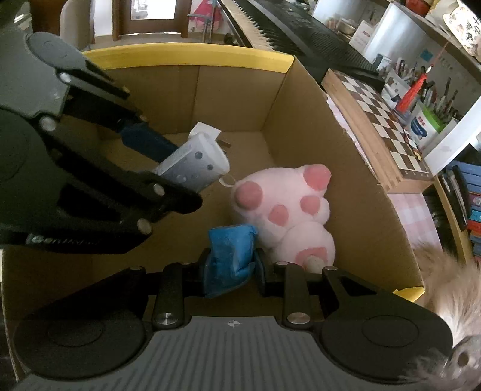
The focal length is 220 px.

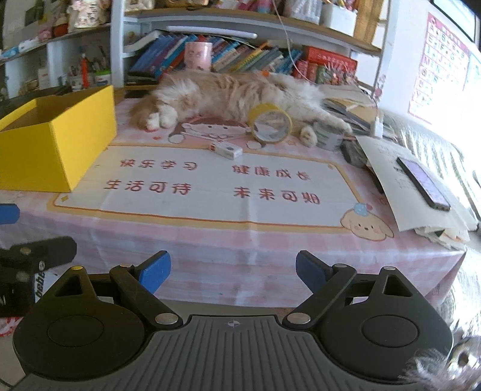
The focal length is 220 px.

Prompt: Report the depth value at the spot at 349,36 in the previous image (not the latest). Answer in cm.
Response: 60.4 centimeters

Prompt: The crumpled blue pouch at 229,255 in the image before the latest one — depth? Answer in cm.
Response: 12.9 centimeters

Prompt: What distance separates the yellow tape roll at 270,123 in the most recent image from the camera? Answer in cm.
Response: 46.4 centimeters

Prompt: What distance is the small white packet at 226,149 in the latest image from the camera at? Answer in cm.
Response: 39.2 centimeters

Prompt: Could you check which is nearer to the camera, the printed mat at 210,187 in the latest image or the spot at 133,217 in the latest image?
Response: The spot at 133,217 in the latest image

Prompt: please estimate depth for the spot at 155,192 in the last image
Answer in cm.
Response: 30.2 centimeters

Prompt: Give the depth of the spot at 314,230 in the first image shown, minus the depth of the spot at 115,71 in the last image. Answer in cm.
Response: -45.8 centimeters

